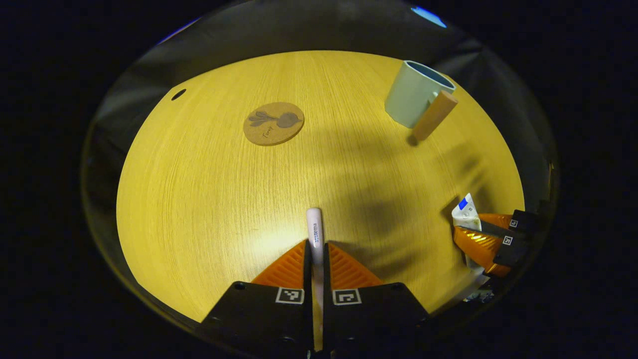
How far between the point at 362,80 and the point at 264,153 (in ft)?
0.737

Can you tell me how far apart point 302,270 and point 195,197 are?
0.160 meters

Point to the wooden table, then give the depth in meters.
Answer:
(209,189), 0.158 meters

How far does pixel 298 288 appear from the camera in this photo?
0.070 meters

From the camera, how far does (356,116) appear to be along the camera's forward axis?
0.190 meters

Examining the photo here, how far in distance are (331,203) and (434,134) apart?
19.3cm

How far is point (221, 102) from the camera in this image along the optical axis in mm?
209

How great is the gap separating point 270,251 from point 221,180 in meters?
0.106

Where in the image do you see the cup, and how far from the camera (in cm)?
[415, 91], 12.9 cm

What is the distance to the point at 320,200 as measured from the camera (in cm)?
15.4

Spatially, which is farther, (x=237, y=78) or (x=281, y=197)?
(x=237, y=78)

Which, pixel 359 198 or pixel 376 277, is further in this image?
pixel 359 198

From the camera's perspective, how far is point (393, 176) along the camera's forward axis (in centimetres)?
16.2

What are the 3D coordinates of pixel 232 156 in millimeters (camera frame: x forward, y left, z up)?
(172, 106, 36)

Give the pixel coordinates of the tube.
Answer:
(465, 212)

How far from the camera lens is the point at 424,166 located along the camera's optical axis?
166mm

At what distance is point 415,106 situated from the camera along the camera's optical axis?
14.8 cm

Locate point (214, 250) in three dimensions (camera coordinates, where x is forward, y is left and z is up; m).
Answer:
(0.136, 0.117, -0.086)

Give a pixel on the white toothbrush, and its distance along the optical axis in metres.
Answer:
(315, 228), 0.139 metres

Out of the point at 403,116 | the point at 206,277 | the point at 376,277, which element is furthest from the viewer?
the point at 403,116

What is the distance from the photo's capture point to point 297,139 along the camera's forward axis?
176mm
